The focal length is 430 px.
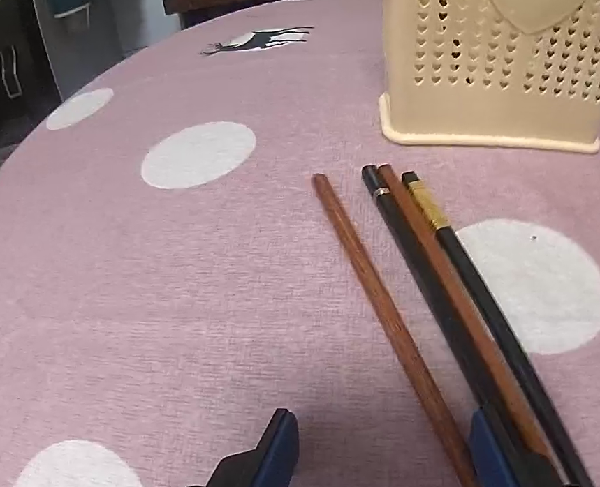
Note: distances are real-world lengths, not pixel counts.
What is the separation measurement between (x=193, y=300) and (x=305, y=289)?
0.046m

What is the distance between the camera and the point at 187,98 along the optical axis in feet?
1.020

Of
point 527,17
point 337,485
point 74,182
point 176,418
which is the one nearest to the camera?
point 337,485

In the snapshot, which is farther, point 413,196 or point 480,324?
point 413,196

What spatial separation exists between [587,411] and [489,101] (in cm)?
16.2

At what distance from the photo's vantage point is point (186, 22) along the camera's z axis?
83.0 cm

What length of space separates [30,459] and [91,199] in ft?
0.498

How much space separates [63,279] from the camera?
0.192 metres

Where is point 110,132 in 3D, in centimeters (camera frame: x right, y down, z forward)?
(-14.5, -8.7, 29.6)

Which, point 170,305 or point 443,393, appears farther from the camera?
point 170,305

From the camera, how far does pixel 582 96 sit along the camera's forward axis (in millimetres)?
190

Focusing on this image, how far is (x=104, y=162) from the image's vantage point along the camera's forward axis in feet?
0.865

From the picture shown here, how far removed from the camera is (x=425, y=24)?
177 mm

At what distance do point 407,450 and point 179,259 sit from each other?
12.4cm

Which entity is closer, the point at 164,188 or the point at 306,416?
the point at 306,416

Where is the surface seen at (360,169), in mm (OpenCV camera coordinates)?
(29, -38, 214)

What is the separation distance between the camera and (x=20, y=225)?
23.5 cm

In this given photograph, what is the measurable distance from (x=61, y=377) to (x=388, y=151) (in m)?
0.192

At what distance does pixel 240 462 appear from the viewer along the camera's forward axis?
0.090 meters

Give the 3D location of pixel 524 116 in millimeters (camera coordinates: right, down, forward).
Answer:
(118, -74, 204)

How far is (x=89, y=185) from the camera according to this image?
9.74 inches

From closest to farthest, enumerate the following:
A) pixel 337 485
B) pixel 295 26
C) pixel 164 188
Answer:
pixel 337 485
pixel 164 188
pixel 295 26

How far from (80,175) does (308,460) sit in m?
0.235
